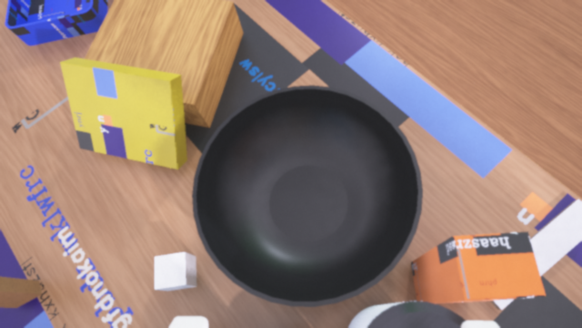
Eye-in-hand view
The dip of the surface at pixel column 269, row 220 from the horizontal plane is 6°.
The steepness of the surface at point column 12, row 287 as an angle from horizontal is 90°.
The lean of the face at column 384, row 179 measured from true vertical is 44°.
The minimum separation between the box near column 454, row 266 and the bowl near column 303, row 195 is 10mm.
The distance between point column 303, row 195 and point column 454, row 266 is 142mm.
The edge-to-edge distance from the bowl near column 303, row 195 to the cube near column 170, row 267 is 28mm.
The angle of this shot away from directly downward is 22°.
